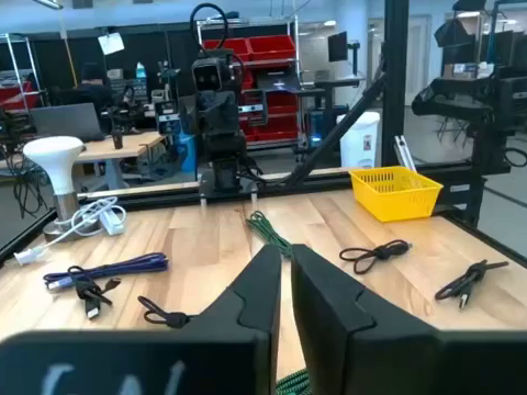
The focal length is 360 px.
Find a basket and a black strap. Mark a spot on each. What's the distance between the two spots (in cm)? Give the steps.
Basket: at (389, 202), depth: about 58.3 cm
Black strap: at (396, 247), depth: about 49.1 cm
Gap in the image plane: about 6.6 cm
Depth gap = 58.3 - 49.1 = 9.2 cm
Total distance = sqrt(gap in the image plane^2 + depth gap^2) = sqrt(6.6^2 + 9.2^2) = 11.3 cm
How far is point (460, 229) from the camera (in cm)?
55.2
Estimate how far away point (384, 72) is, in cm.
71.0
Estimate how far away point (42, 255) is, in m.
0.583
